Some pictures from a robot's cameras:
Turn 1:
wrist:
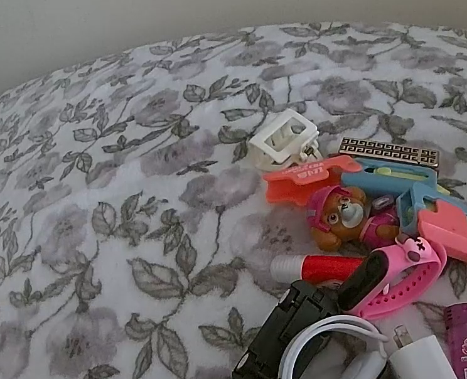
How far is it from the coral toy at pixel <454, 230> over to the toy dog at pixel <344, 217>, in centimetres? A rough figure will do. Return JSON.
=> {"result_cm": 7}
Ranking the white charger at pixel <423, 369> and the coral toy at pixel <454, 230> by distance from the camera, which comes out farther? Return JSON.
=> {"result": "coral toy"}
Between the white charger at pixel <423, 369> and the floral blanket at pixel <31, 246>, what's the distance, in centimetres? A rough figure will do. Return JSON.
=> {"result_cm": 36}
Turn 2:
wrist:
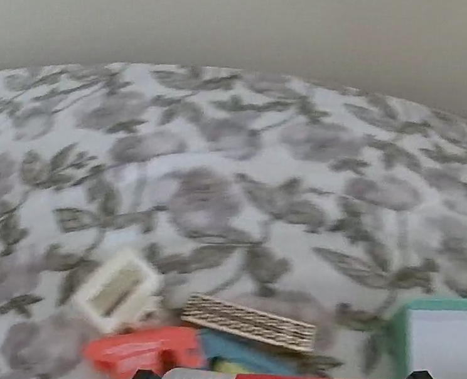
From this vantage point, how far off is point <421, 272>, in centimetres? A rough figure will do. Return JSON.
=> {"result_cm": 27}
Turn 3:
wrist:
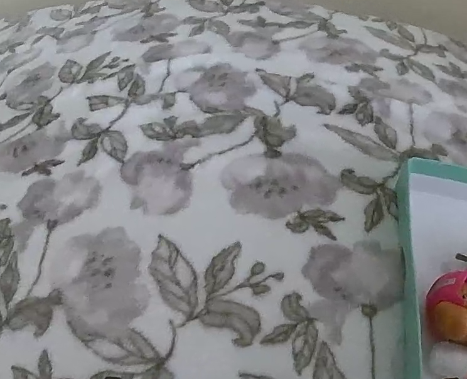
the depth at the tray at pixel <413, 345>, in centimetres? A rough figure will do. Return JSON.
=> {"result_cm": 17}
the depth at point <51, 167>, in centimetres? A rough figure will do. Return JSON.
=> {"result_cm": 28}
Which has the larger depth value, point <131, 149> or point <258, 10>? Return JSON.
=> {"result": "point <258, 10>"}
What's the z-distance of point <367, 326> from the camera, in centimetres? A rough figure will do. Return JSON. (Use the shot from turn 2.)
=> {"result_cm": 24}
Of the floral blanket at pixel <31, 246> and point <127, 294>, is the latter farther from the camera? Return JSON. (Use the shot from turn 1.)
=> {"result": false}
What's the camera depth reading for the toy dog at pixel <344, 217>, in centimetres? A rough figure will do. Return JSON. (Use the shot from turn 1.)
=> {"result_cm": 24}
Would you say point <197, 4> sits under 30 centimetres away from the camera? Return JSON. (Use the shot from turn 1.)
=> {"result": false}
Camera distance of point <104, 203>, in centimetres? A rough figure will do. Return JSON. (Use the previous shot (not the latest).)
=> {"result_cm": 30}
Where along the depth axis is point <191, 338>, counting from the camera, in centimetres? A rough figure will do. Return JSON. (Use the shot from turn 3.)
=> {"result_cm": 20}
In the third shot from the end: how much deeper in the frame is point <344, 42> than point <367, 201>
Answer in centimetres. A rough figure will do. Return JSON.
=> {"result_cm": 20}
